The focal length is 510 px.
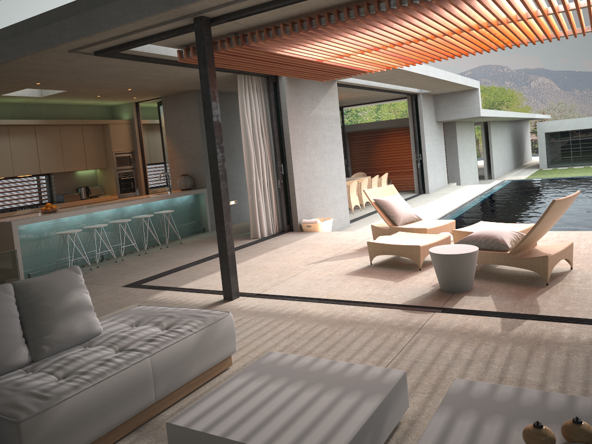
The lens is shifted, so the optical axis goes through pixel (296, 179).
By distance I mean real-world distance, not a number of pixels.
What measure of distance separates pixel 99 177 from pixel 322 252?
636cm

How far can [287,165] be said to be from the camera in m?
9.58

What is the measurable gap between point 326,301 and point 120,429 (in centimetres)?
252

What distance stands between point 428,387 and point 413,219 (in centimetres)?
470

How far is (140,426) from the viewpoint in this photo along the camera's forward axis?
116 inches

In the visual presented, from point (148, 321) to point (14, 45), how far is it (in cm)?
440

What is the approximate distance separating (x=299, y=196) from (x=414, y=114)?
321 inches

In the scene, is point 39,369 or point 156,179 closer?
point 39,369

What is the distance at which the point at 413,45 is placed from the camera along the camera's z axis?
7021 millimetres

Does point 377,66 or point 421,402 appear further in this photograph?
point 377,66

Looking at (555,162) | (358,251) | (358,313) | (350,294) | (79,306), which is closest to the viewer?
(79,306)

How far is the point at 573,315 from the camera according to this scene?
13.3ft

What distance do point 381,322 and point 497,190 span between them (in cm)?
1276

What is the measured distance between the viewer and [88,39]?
5.68m

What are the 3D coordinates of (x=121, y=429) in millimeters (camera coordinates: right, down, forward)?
(-962, 1381, 2821)

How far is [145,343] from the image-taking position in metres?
3.15

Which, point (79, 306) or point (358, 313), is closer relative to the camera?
point (79, 306)

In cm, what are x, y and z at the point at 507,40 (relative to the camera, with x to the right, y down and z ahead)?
(316, -208, 764)

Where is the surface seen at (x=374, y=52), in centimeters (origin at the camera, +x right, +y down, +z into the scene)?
(112, -180, 728)

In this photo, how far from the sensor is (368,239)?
8.16 metres

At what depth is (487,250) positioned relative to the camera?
5388 mm

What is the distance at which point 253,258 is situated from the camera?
7.55m

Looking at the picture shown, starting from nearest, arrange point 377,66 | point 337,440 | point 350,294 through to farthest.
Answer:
point 337,440 < point 350,294 < point 377,66
